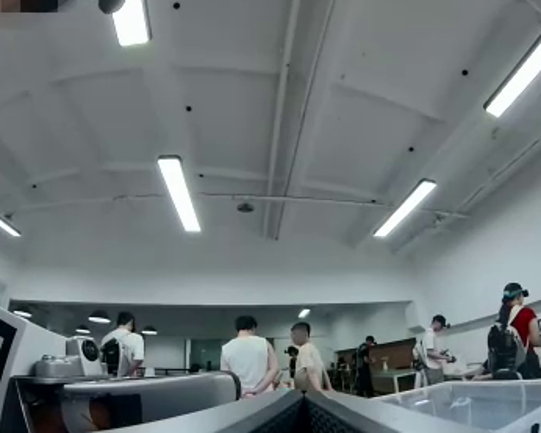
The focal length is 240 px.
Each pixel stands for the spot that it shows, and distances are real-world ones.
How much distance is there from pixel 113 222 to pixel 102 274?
3.138 ft

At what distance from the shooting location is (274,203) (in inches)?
141.37

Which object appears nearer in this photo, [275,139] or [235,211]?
[275,139]

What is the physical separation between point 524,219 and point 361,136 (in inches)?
89.35

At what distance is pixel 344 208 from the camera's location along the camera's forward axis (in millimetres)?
3638

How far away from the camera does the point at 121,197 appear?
2536mm

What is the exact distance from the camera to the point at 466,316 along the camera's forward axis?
8.685 ft

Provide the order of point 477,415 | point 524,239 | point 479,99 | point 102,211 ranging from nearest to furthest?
point 477,415, point 479,99, point 524,239, point 102,211

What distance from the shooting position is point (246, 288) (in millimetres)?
3687

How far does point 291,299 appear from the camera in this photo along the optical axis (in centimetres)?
364.9

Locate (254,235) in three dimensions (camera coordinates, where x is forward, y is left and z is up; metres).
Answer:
(4.183, 0.292, -0.324)

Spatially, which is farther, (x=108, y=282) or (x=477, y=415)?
(x=108, y=282)

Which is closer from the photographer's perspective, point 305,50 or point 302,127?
point 305,50

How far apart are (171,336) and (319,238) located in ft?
16.807

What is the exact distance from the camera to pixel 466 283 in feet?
9.047

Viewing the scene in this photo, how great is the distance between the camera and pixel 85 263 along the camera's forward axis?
3.609 metres

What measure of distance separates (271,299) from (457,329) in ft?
10.378

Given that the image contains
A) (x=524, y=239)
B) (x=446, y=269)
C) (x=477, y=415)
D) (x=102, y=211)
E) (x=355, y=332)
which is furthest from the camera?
(x=355, y=332)

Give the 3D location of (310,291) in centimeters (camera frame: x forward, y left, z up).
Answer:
(374.2, -65.3, -124.0)

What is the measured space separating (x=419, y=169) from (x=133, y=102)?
319.9 cm

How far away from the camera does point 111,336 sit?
1.973 meters

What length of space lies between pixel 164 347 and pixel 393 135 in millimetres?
7320

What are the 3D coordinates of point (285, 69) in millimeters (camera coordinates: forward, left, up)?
(1891, -93, 1224)
